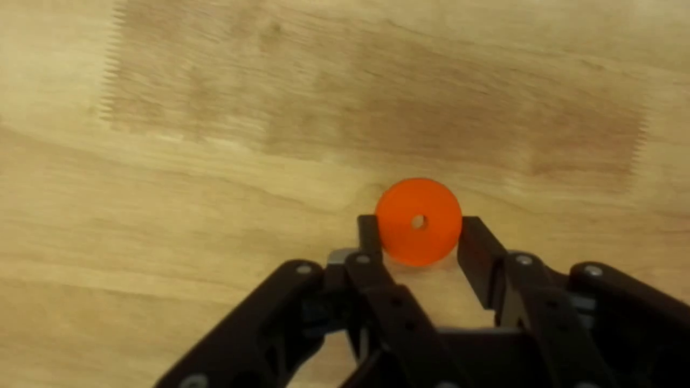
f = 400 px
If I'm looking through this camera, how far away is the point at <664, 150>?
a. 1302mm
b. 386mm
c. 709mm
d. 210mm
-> d. 210mm
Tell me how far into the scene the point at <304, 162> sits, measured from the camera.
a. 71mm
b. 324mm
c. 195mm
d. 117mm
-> c. 195mm
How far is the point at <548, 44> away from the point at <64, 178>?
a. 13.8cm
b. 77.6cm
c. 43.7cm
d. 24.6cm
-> d. 24.6cm
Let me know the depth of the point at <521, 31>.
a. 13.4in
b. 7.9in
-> b. 7.9in
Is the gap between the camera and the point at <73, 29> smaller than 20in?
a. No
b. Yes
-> b. Yes
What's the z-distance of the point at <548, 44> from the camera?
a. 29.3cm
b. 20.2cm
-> b. 20.2cm
